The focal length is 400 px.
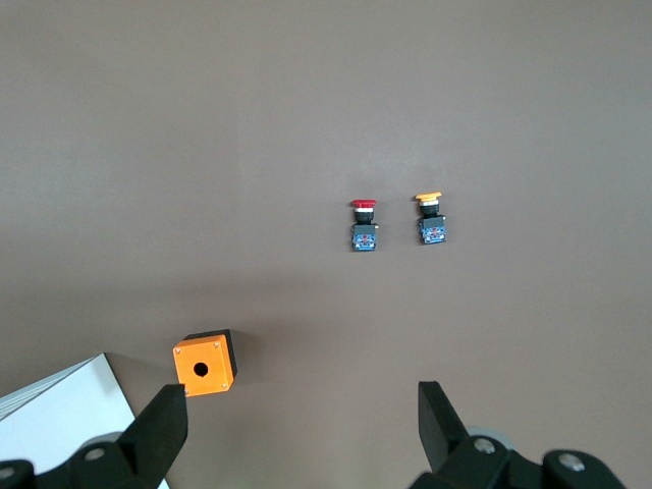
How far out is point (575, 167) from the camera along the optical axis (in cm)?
62.3

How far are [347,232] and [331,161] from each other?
115 millimetres

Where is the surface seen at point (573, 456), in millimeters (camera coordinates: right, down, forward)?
(60, 52, 96)

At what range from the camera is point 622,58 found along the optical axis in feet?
1.996

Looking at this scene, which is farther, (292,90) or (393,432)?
(393,432)

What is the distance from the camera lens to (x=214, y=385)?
585mm

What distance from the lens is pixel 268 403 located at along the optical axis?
2.145 ft

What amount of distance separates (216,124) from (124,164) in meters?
0.158

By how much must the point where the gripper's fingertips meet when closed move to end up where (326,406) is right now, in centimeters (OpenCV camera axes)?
(0.8, 20.9, 49.2)

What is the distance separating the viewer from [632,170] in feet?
2.049

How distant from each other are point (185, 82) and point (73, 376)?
0.463 m

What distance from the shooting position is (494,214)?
2.064 ft

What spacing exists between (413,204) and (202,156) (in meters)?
0.341

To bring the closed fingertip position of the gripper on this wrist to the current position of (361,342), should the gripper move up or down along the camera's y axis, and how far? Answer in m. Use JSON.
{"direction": "down", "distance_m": 0.099}

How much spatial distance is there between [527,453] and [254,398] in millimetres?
474

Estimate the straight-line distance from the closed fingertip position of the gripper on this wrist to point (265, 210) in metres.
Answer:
0.484

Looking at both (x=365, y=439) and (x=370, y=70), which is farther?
(x=365, y=439)

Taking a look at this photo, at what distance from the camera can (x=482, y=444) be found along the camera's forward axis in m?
0.104

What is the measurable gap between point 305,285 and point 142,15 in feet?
1.594

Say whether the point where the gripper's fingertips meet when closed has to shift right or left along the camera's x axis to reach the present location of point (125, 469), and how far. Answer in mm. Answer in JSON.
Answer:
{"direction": "left", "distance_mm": 40}

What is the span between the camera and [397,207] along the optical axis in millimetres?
627

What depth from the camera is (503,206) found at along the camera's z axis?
0.628m

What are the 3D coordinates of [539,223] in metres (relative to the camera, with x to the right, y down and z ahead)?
(0.340, -0.036, 0.631)

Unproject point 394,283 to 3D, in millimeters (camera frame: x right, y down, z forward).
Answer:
(107, 61, 638)

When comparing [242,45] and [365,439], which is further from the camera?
[365,439]
